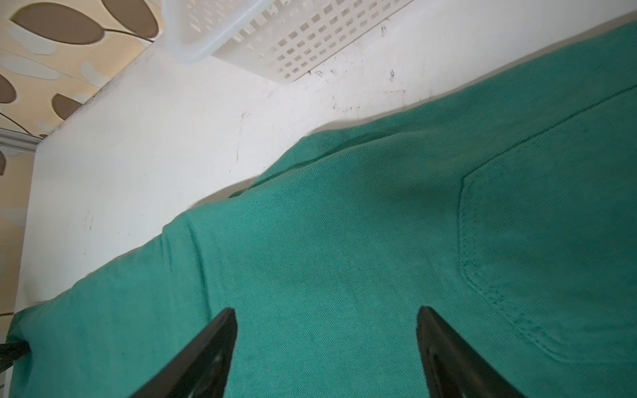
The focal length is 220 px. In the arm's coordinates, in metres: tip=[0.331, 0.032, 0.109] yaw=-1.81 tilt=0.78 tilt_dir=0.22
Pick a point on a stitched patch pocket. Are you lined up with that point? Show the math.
Stitched patch pocket: at (551, 257)
Spot straight below the gripper: (366, 286)
Error right in the picture: about 0.112 m
Error up in the picture: about 0.021 m
Picture right, in the arm's axes = (cos(yaw), sin(yaw)) = (cos(-1.81), sin(-1.81)) = (-0.237, -0.972)
Picture up, in the arm's axes = (-sin(yaw), cos(yaw)) = (0.972, -0.237)
Move = error right * picture right + error up * picture up = 0.112 * (-0.237, -0.972) + 0.021 * (0.972, -0.237) = (-0.006, -0.114) m
Goal = tip + move = (0.331, 0.032) + (-0.006, -0.114) = (0.325, -0.082) m
Distance to move = sqrt((-0.006)^2 + (-0.114)^2) = 0.114 m
Lined up (within 0.02 m)? 0.114 >= 0.02, so no
